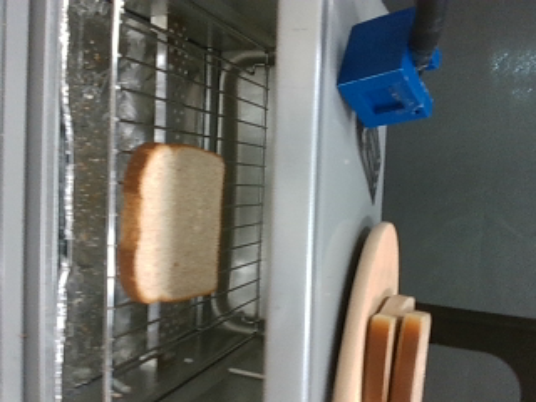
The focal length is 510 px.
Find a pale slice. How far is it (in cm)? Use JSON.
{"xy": [173, 181], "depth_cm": 32.3}
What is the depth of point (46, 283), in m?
0.314
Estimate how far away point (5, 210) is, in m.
0.302
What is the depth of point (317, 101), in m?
0.274
